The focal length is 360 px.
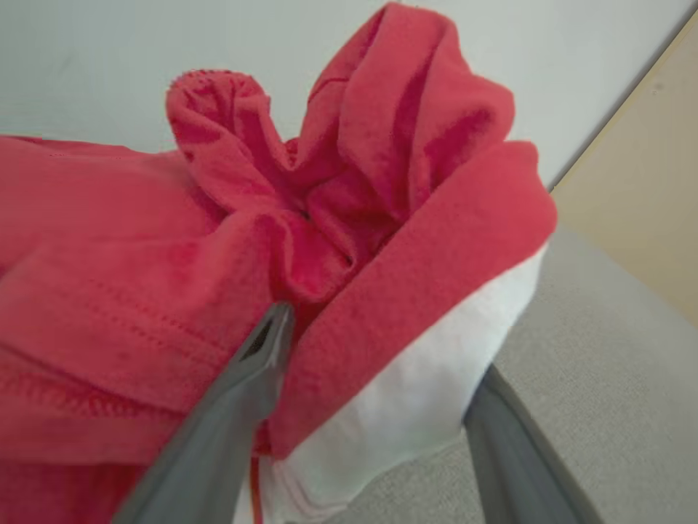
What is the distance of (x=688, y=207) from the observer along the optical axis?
26.39 inches

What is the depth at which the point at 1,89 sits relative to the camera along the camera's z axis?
1.219ft

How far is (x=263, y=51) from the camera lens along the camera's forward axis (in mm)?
465

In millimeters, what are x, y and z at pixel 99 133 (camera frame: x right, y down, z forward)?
(-299, -154, 443)

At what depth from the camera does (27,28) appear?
0.352 metres

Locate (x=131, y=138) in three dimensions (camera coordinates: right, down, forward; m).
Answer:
(-0.273, -0.154, 0.463)

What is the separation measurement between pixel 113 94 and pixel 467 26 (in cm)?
50.8

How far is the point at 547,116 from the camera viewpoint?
2.632 ft

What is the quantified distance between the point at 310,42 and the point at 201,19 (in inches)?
5.22

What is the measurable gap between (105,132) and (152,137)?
0.051 meters

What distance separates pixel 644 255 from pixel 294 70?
812mm

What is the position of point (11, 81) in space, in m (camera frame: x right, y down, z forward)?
(-0.345, -0.185, 0.372)

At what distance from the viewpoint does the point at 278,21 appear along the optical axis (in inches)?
17.68

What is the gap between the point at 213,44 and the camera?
437 millimetres

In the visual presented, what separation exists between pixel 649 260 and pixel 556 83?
437 millimetres

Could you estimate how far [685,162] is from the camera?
25.83 inches

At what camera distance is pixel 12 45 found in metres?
0.354
